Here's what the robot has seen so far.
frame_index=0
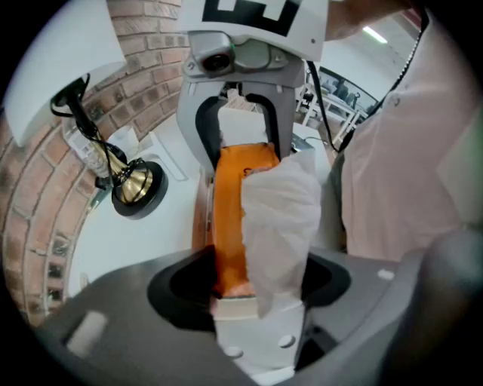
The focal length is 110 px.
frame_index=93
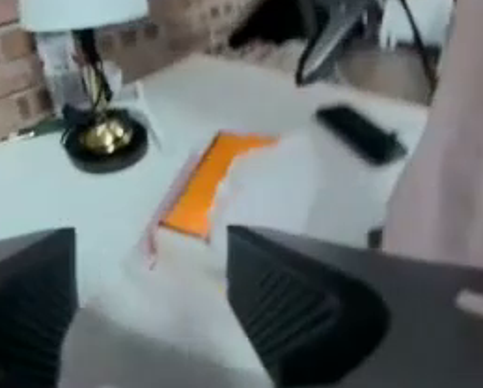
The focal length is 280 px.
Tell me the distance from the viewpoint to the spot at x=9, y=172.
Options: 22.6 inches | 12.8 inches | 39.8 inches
12.8 inches

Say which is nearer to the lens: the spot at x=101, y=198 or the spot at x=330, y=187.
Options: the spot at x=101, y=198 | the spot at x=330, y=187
the spot at x=101, y=198

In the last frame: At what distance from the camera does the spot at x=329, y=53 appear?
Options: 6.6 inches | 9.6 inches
9.6 inches

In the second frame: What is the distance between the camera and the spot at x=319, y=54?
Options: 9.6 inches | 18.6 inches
9.6 inches

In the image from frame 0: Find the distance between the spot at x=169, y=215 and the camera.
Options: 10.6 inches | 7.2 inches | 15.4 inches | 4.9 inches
7.2 inches

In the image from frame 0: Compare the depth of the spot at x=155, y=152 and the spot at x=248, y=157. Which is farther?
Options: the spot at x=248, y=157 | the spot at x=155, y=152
the spot at x=155, y=152

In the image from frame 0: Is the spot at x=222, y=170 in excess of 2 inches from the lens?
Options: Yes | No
Yes

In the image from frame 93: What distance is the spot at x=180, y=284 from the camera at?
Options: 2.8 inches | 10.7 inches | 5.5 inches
10.7 inches

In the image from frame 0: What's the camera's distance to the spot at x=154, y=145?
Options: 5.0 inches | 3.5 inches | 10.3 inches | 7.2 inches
10.3 inches

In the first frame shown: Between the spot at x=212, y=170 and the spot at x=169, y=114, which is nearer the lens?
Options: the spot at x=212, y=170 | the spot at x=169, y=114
the spot at x=212, y=170

